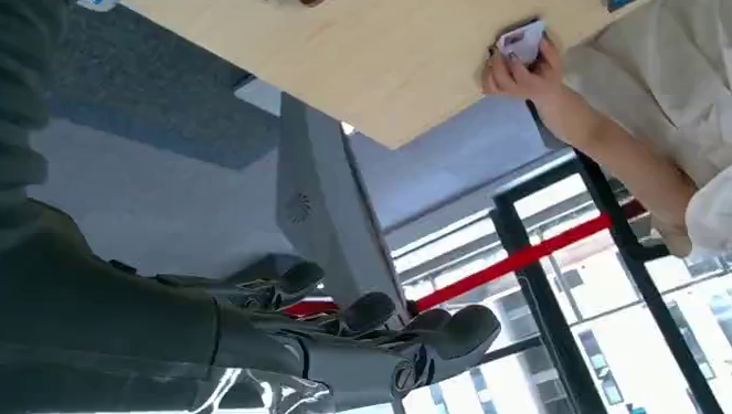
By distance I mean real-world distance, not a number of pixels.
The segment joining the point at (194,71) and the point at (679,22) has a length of 1.34 meters.
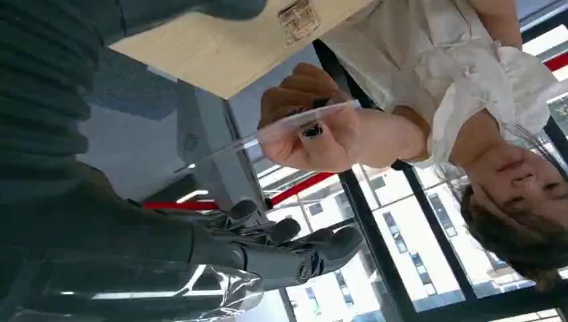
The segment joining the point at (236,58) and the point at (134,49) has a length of 0.18 meters.
